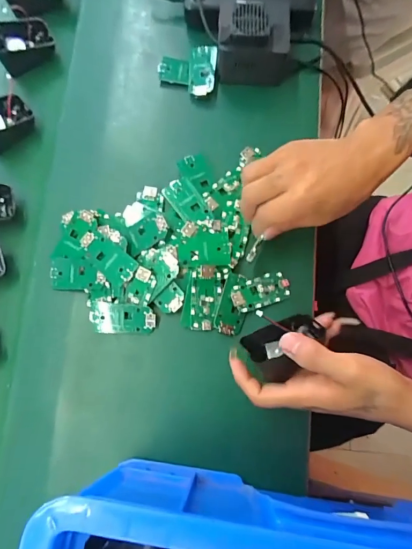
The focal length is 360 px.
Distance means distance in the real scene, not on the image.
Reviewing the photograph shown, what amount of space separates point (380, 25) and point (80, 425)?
2.690 ft

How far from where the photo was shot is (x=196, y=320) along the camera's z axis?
361 millimetres

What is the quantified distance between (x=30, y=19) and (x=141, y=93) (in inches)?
6.04

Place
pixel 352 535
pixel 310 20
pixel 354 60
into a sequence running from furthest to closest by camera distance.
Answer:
1. pixel 354 60
2. pixel 310 20
3. pixel 352 535

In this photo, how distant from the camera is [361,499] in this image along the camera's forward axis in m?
0.60

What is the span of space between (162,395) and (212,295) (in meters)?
0.12

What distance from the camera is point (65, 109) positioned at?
476mm

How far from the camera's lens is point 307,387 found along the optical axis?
0.27 m

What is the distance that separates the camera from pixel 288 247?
0.39 meters

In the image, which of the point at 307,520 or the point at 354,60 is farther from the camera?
the point at 354,60

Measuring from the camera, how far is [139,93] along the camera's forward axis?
451 millimetres

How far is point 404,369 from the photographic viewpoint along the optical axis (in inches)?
17.50

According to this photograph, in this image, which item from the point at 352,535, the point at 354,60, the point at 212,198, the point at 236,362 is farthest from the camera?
the point at 354,60

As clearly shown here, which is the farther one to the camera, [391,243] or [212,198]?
[391,243]

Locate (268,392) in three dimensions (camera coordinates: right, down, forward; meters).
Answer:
(0.054, 0.103, 0.287)

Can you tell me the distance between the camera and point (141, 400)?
35.9cm

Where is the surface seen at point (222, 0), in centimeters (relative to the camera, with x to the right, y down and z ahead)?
(2.3, -31.0, 45.1)

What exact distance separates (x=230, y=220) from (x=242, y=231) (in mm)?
17

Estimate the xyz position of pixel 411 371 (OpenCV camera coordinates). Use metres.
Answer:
(0.271, 0.132, 0.439)

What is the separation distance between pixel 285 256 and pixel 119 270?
177 millimetres

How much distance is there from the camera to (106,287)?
0.36 metres

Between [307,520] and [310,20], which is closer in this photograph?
[307,520]

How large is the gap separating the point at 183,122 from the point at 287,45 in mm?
140
